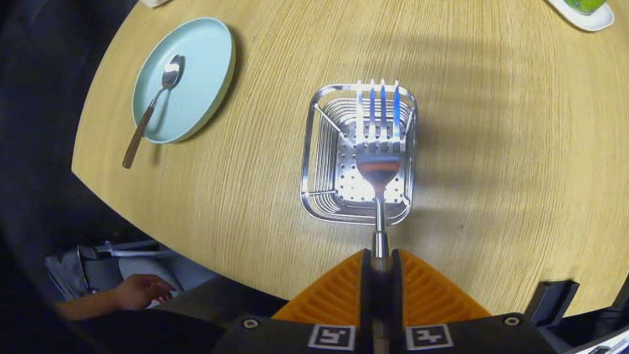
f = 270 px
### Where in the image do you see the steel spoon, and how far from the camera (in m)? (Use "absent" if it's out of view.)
(x=156, y=102), 0.368 meters

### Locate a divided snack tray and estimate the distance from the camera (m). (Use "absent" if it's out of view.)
absent

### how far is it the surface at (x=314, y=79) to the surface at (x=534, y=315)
0.401 meters

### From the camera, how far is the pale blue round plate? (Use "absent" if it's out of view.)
0.339 meters

